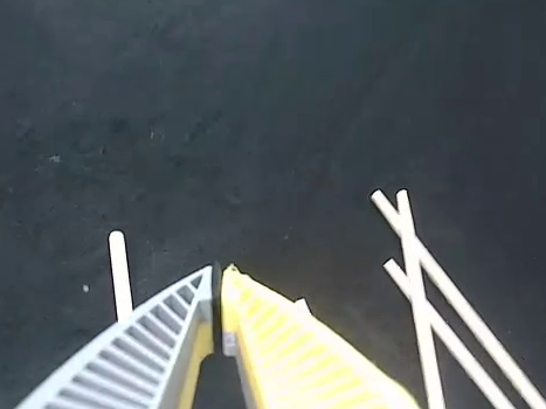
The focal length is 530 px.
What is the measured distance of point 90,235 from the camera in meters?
0.213

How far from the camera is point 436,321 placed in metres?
0.244

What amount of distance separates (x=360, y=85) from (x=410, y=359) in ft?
0.476

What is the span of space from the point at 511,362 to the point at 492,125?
135 mm

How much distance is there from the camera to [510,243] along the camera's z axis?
279 millimetres

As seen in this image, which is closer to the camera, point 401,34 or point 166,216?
point 166,216

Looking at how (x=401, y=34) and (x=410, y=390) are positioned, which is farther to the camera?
(x=401, y=34)

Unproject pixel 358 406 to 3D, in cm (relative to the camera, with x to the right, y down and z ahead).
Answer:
(1.3, 3.1, 8.5)

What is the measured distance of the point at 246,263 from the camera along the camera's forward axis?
0.228m

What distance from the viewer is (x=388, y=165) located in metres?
0.276

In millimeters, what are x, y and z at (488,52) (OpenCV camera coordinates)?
(135, -96, 339)

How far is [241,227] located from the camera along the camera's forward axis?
0.235m

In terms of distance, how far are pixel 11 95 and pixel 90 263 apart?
0.281ft

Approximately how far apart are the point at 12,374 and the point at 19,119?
106 mm

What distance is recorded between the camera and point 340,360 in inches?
3.78

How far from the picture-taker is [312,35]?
0.299 metres

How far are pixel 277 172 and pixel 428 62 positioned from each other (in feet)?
0.431

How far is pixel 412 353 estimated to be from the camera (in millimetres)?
234

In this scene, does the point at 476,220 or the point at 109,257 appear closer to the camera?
the point at 109,257

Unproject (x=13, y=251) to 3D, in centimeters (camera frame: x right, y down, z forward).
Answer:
(-10.0, 1.8, 20.1)

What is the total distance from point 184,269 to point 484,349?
138 mm
